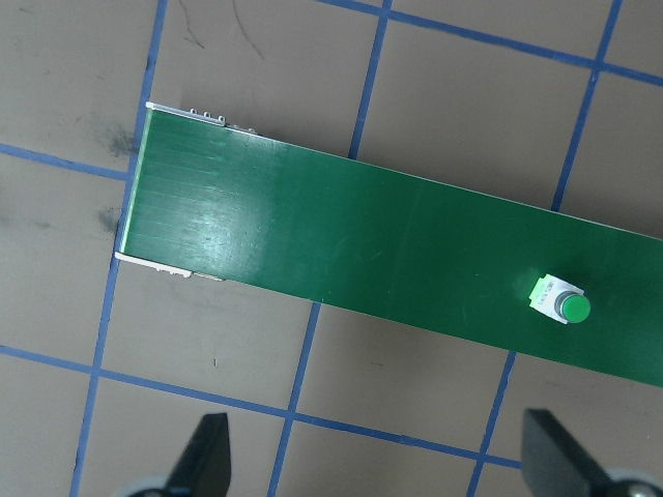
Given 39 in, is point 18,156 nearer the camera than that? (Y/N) Y
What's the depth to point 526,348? 19.4 in
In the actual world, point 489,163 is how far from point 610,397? 12.6 in
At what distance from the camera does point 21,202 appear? 21.7 in
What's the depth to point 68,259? 22.0 in
